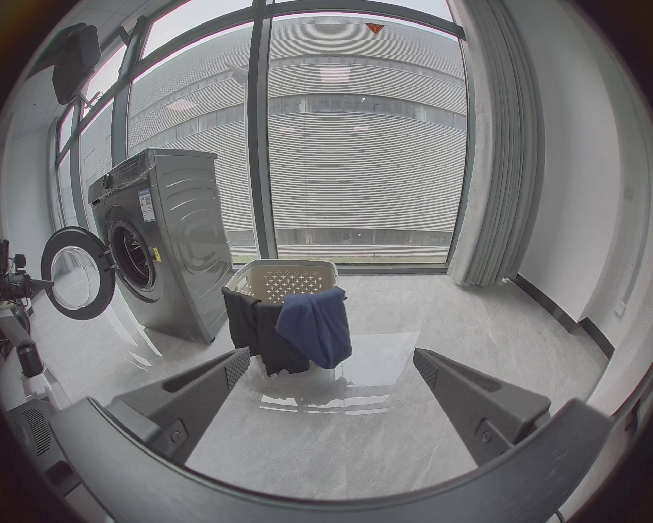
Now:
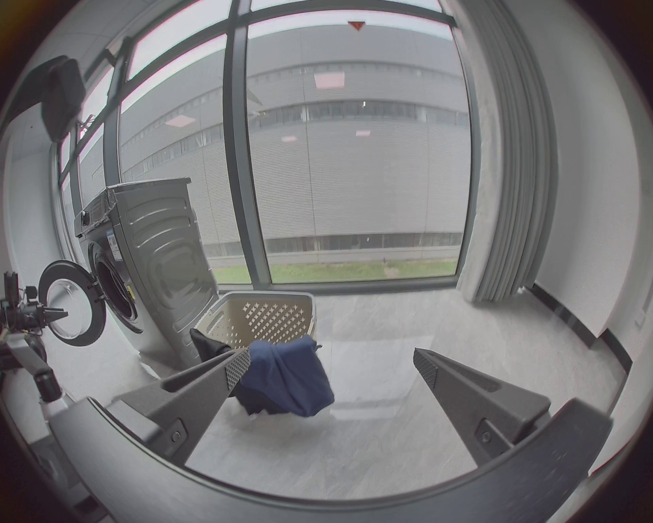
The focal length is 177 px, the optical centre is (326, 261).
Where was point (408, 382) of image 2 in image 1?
[410, 344]
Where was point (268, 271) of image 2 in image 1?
[276, 253]
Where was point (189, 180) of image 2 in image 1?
[216, 155]
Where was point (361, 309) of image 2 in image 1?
[363, 287]
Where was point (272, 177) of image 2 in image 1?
[287, 162]
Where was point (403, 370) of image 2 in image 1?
[404, 335]
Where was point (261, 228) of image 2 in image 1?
[273, 211]
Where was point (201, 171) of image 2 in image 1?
[217, 151]
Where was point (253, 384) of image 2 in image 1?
[286, 333]
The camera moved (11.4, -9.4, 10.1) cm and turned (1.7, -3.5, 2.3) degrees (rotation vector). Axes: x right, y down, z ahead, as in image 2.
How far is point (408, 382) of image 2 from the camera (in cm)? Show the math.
Match in image 1: (410, 344)
Lens distortion: too large to triangulate
Depth ≈ 58.8 cm
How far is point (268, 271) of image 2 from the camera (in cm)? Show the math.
Match in image 1: (276, 253)
Lens distortion: small
With the camera's turn undone = (276, 253) rotated by (-1.7, 3.5, -2.3) degrees = (287, 260)
Disparity in x = 287 - 268 = 19 px
Pixels from centre = 287 - 326 = -39 px
Depth = (focal length × move right - pixels from centre × move ahead) / disparity = (177 × 11.4 - (-39) × 10.1) / 19 = (2017.8 - (-393.9)) / 19 = 2411.7 / 19 = 126.9 cm
